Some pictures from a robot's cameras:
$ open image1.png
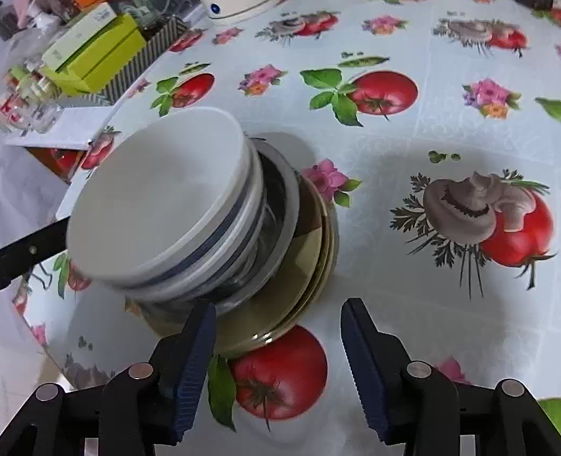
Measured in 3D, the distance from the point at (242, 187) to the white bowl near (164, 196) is 0.066 meters.
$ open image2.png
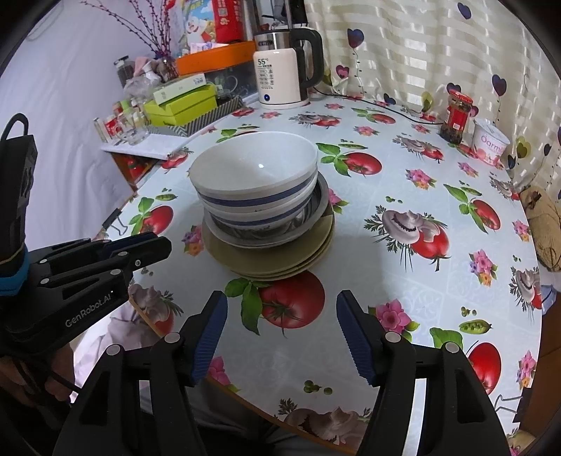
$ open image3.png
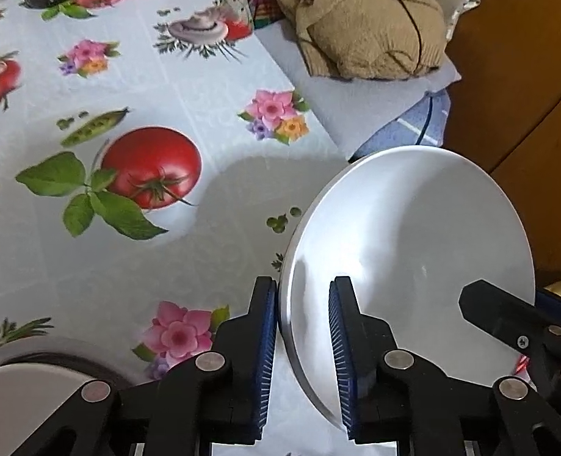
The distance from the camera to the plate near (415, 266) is 0.166 meters.
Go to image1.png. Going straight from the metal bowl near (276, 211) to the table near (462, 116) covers 0.185 meters.
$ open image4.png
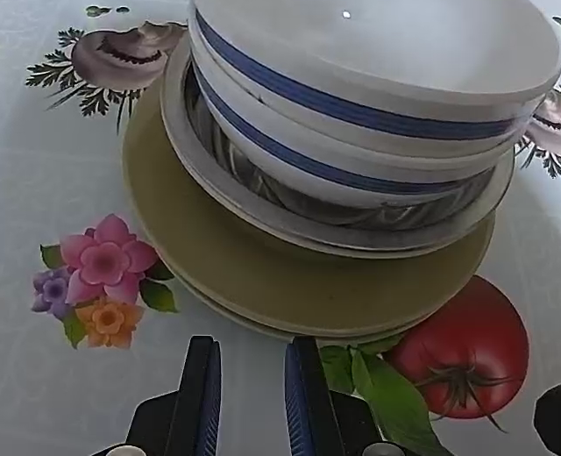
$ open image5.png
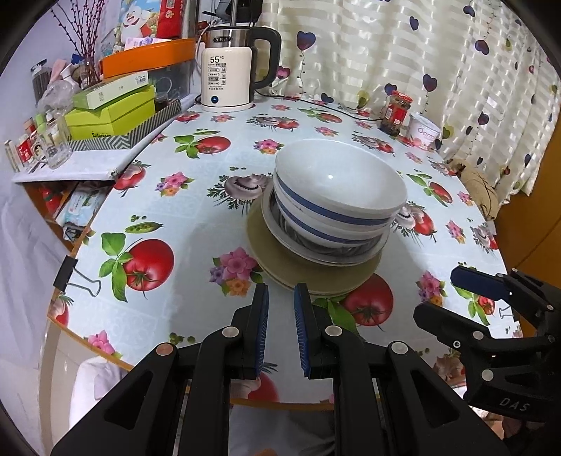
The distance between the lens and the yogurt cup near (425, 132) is 0.468 meters.
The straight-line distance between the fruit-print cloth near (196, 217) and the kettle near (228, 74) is 0.380 meters.
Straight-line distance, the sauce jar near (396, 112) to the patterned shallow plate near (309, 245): 0.549 meters.
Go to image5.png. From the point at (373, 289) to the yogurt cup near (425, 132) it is 0.543 meters.
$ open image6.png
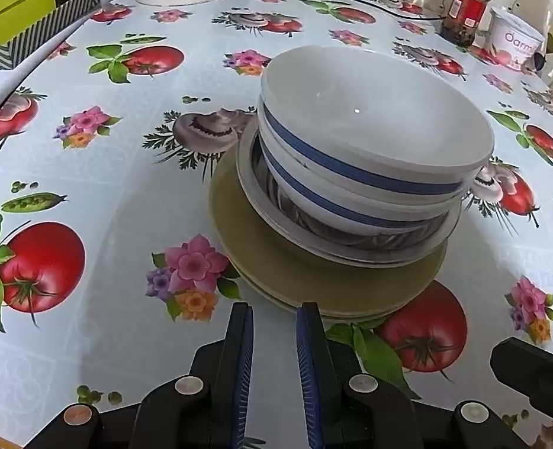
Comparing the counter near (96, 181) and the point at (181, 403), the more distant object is the counter near (96, 181).
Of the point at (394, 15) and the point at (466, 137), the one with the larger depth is the point at (394, 15).
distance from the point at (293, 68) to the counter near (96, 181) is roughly 0.162 meters
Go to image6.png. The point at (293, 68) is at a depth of 0.164 meters.
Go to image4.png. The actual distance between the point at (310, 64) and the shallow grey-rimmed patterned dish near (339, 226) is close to 0.054 meters.
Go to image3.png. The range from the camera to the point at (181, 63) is 0.286 meters.
